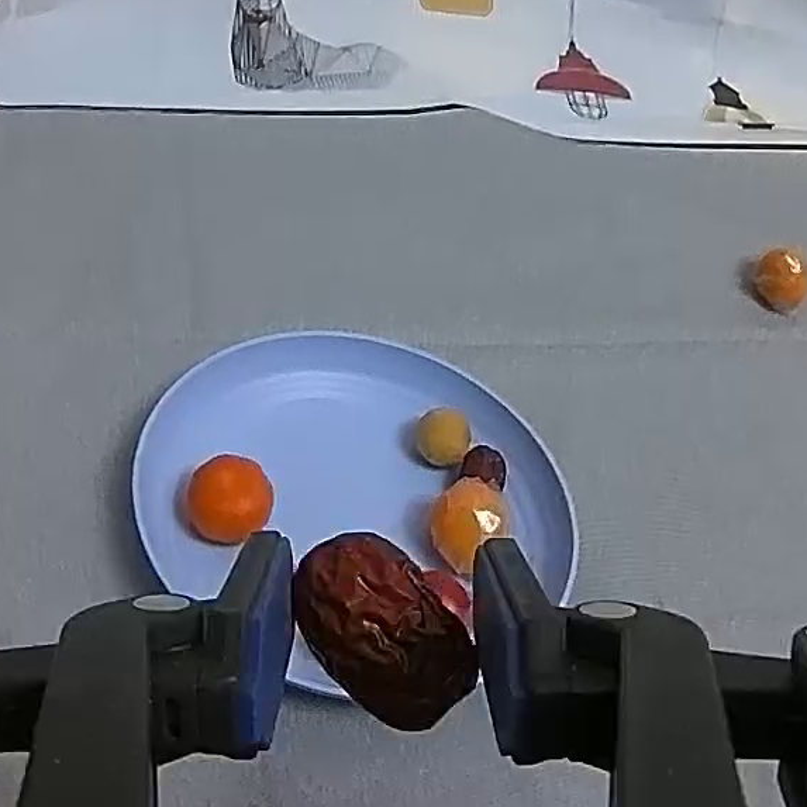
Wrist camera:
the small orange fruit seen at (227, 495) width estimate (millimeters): 37
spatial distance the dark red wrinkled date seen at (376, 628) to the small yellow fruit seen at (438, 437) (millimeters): 366
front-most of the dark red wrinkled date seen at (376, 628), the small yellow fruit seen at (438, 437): dark red wrinkled date
